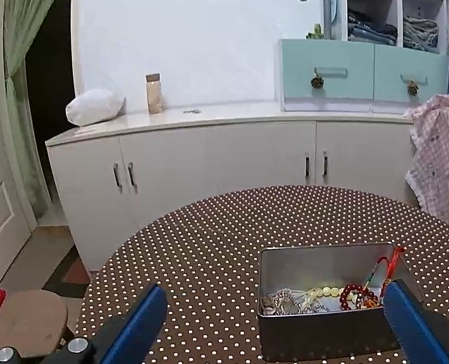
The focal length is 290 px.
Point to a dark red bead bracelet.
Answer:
[354,291]

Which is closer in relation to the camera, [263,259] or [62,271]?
[263,259]

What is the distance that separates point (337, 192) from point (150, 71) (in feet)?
4.037

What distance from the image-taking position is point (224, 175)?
1.095m

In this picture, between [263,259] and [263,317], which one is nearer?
[263,317]

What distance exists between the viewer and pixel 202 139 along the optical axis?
1.054m

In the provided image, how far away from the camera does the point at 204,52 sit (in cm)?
135.5

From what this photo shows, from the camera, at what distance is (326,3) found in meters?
0.944

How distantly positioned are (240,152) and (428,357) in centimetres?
101.7

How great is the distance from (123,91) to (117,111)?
0.424ft

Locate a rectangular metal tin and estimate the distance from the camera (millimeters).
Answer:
(323,340), 199 millimeters

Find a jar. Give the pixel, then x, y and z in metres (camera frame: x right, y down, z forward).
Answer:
(153, 92), at (-0.347, -0.425, 1.329)

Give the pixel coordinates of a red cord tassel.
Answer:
[389,265]

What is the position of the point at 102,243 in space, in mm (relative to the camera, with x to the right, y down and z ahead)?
(-580, 272, 1273)

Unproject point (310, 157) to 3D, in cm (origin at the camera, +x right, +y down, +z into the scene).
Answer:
(31.3, -9.4, 103.6)

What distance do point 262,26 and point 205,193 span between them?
0.849 meters

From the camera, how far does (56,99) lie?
193.6cm

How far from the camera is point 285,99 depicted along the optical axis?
3.493ft

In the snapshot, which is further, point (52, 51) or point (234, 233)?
point (52, 51)

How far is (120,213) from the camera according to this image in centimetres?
120.0

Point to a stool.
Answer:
[16, 338]

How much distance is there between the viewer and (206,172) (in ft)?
3.598

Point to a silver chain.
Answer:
(285, 304)
